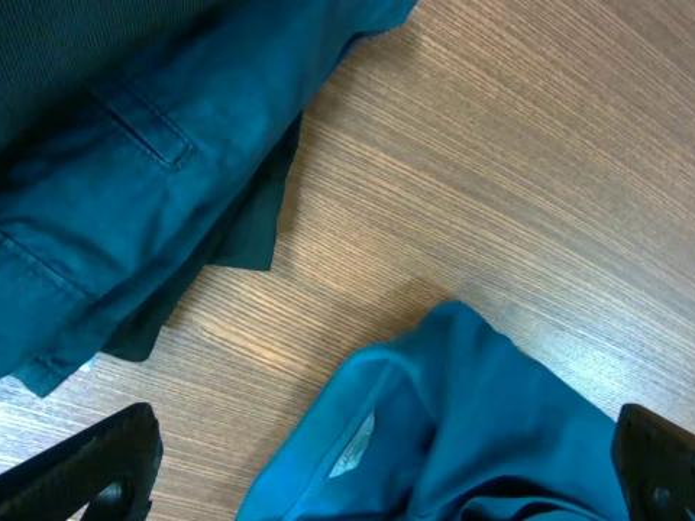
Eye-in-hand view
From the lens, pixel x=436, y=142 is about twenty-seven centimetres away.
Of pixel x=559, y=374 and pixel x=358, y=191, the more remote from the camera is pixel x=559, y=374.
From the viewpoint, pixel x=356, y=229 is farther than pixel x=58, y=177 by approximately ten centimetres.
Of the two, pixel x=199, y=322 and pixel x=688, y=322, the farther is pixel x=688, y=322.
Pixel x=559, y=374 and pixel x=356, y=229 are seventeen centimetres apart.
